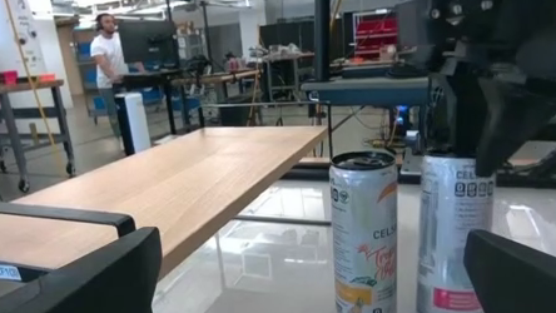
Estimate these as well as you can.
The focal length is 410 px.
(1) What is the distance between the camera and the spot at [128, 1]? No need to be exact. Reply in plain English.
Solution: I'd estimate 4.4 m.
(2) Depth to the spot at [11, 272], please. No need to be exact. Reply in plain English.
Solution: Its depth is about 0.2 m.
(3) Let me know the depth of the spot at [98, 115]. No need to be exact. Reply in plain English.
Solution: Its depth is about 4.5 m.
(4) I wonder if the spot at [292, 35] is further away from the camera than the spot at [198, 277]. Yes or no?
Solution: yes
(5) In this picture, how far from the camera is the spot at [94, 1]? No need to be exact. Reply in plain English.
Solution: I'd estimate 4.3 m.
